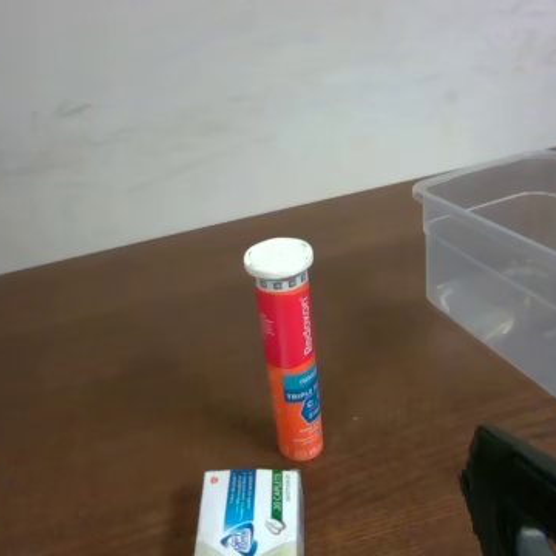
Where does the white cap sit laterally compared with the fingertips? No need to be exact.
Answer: right by 1 in
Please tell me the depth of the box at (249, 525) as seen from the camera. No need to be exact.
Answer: 9 in
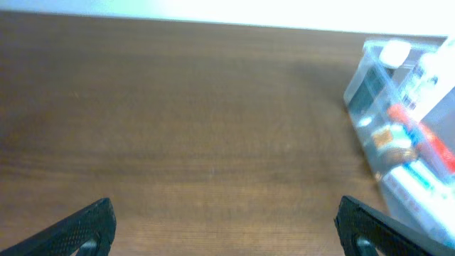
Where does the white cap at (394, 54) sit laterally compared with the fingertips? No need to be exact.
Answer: right by 9 in
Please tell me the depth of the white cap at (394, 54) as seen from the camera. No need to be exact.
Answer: 12 in
